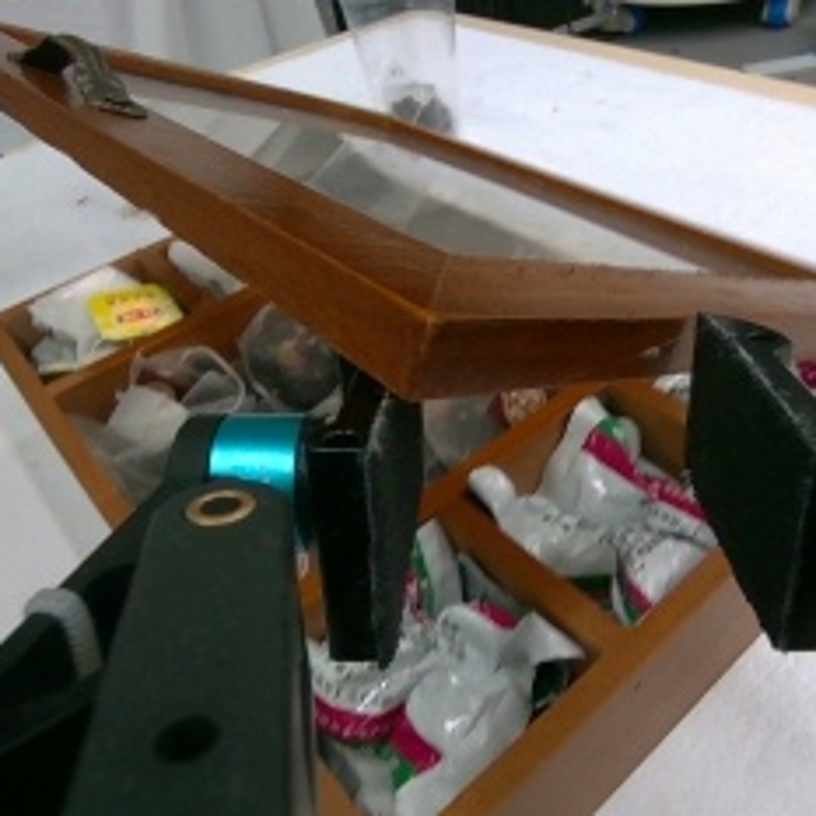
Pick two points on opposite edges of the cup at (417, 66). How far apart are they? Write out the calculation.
Real size ≈ 5.1 cm
Endpoints: (362, 66), (453, 66)
Size in the image = 453 − 362 = 91 px
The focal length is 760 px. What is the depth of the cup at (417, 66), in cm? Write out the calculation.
Depth = focal length × real size / size in the image = 760 × 5.1 / 91 = 42.6 cm
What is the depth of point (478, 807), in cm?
13.5
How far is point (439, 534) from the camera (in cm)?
18.3
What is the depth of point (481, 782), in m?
0.137
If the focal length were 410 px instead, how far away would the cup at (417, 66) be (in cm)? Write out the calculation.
Depth = focal length × real size / size in the image = 410 × 5.1 / 91 = 23.0 cm
